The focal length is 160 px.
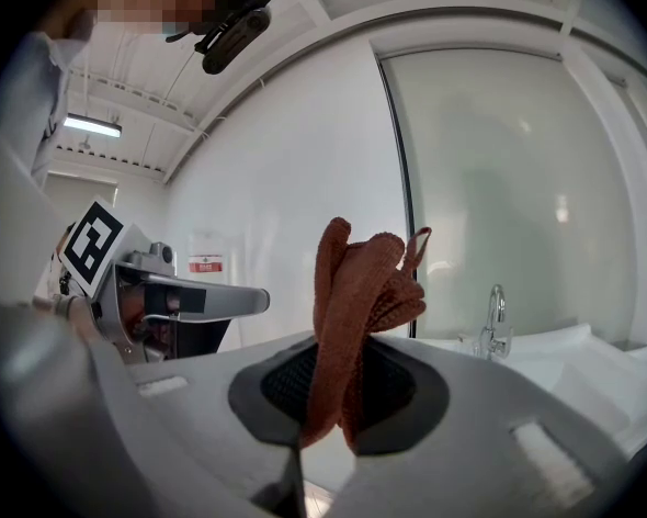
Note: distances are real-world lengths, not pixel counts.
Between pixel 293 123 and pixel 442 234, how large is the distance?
105.4 cm

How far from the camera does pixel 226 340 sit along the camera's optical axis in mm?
894

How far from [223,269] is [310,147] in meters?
0.885

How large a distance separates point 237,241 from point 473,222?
1321 millimetres

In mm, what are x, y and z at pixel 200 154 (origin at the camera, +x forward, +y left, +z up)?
(1690, 1675, 1355)

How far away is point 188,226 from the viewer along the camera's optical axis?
64.50 inches

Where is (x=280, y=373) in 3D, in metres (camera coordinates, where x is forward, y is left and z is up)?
(0.066, 0.020, -0.052)

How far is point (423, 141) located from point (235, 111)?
1925mm

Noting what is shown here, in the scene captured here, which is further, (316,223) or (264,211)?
(264,211)

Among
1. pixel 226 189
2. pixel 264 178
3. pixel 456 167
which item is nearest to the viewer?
pixel 456 167

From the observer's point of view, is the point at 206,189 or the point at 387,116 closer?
the point at 387,116

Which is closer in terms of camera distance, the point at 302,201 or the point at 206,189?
the point at 302,201

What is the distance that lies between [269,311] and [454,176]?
115.8 centimetres

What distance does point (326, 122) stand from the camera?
720 mm

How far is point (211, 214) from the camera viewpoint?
130.0cm

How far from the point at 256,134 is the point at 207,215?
2.728 feet

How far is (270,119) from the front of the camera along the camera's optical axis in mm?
962

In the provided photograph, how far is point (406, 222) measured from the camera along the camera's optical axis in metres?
0.546

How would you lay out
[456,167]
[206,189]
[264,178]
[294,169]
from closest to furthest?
[456,167]
[294,169]
[264,178]
[206,189]

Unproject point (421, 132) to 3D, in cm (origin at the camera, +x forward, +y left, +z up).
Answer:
(61.8, -49.2, 64.6)

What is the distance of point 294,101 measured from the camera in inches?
33.60

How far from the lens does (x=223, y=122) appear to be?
1431 millimetres

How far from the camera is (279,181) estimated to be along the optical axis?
86.7 cm
